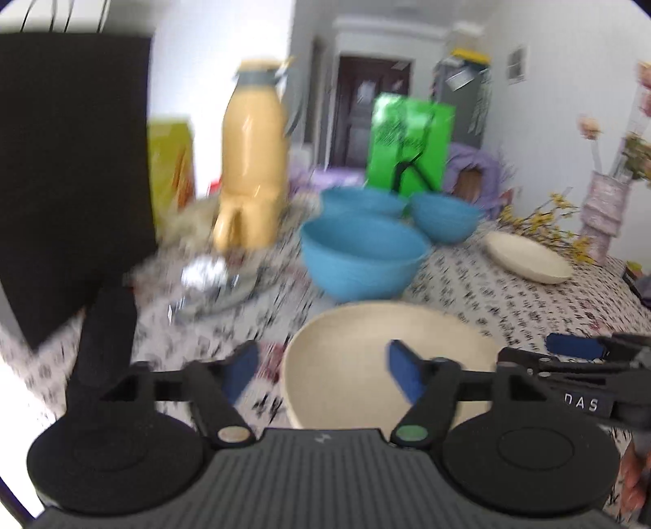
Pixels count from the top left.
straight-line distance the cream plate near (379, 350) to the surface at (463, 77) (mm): 3267
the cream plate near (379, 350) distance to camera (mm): 263
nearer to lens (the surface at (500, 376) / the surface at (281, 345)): surface at (500, 376)
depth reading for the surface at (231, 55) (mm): 2334
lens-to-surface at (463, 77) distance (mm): 2405
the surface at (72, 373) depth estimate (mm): 189
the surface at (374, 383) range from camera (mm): 233
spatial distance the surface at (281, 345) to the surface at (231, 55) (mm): 3129
